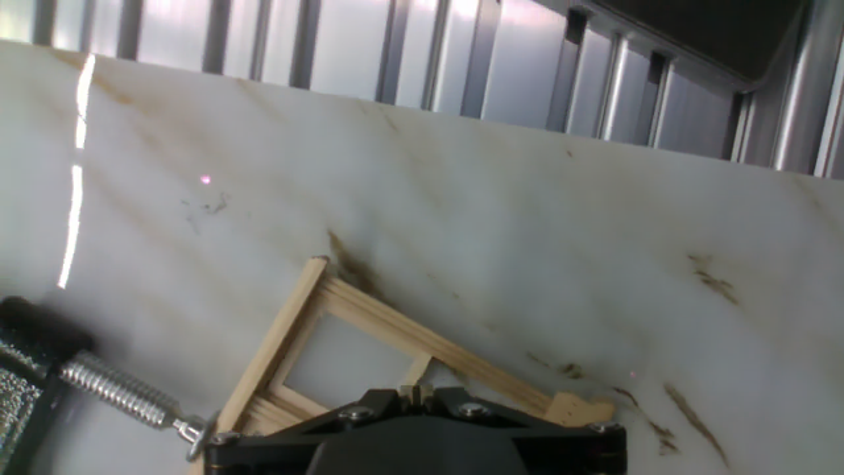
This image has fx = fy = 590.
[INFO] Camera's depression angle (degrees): 86°
